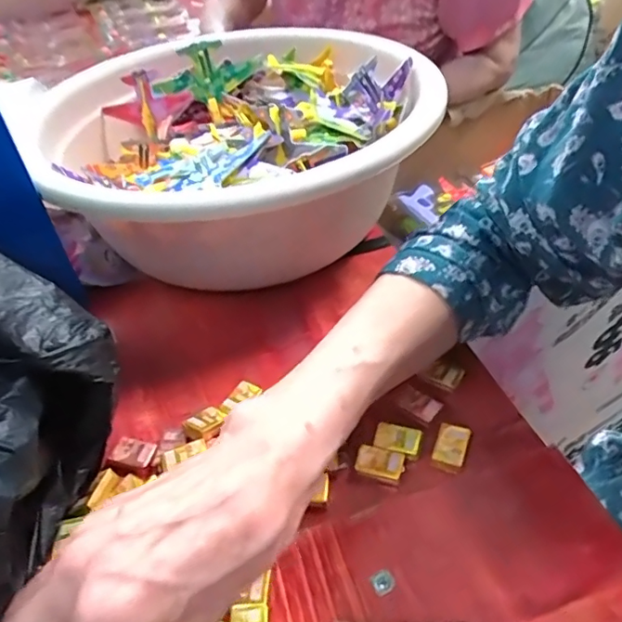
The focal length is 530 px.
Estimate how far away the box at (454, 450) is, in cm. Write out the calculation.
Endpoints: (457, 425), (444, 470)
Real size: about 2.6 cm
Apparent size = sqrt((457 - 444)^2 + (470 - 425)^2) = 47 px
Depth = focal length * real size / apparent size = 530 * 2.6 / 47 = 29.3 cm
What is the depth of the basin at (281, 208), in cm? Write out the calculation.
Endpoints: (24, 162), (446, 90)
Real size: about 36.0 cm
Apparent size = sqrt((446 - 24)^2 + (162 - 90)^2) = 428 px
Depth = focal length * real size / apparent size = 530 * 36.0 / 428 = 44.6 cm
